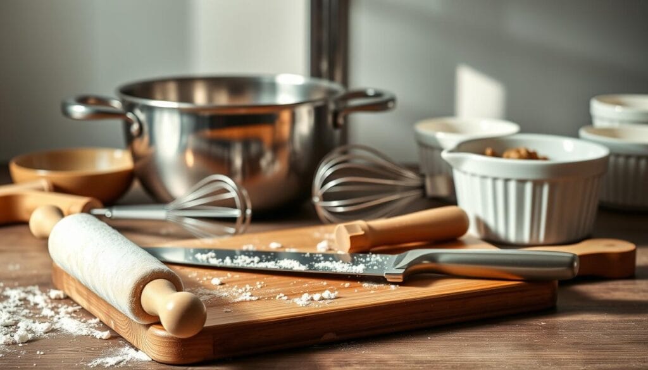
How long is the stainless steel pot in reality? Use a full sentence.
In the real world, the longest dimension of the stainless steel pot is about 30.4 cm.
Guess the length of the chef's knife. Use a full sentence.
The true length of the chef's knife, not its pixel size, is 32.8 cm.
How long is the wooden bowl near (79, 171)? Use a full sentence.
In the real world, the longest dimension of the wooden bowl near (79, 171) is about 12.3 cm.
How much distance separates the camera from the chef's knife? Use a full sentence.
The depth of the chef's knife is 96.6 cm.
